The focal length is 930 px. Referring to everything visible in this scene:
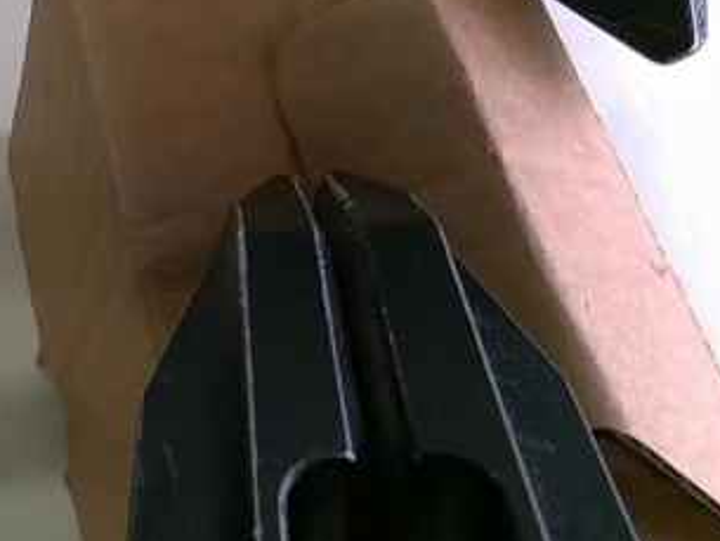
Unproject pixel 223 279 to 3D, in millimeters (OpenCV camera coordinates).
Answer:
(-11, 1, 76)

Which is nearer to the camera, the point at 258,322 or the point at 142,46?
the point at 258,322

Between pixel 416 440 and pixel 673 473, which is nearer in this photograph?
pixel 416 440

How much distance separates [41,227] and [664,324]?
0.083 meters

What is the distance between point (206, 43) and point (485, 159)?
3.5 centimetres

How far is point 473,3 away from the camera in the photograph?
0.374ft

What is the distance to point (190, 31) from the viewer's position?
0.347 feet

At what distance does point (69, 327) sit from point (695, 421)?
0.246 ft

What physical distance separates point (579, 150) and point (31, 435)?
0.085 meters

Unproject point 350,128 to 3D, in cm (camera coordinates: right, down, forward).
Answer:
(-0.1, -1.6, 10.6)

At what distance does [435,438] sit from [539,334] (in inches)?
1.38

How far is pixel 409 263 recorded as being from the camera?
0.259 feet

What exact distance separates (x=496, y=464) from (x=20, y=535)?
0.089 meters

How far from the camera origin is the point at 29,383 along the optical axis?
0.443ft

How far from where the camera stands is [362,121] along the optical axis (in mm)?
106

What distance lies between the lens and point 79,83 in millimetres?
103

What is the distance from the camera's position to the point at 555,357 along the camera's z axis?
0.095 metres

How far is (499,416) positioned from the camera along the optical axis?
0.215ft

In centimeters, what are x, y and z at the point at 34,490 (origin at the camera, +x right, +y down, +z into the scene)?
(-4.7, 3.1, 13.0)

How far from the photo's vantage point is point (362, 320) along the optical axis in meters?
0.074

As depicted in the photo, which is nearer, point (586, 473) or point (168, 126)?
point (586, 473)
